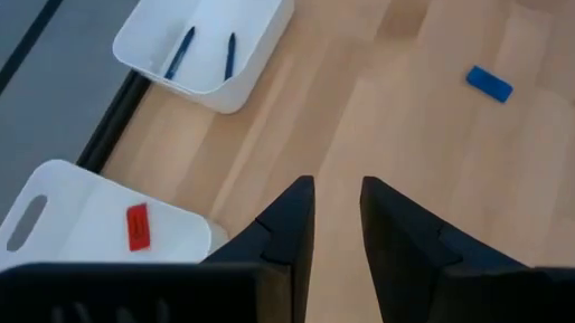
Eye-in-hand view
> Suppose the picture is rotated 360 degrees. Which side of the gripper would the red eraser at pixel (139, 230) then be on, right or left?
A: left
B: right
A
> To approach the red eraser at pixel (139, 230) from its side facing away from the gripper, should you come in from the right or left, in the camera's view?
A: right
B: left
B
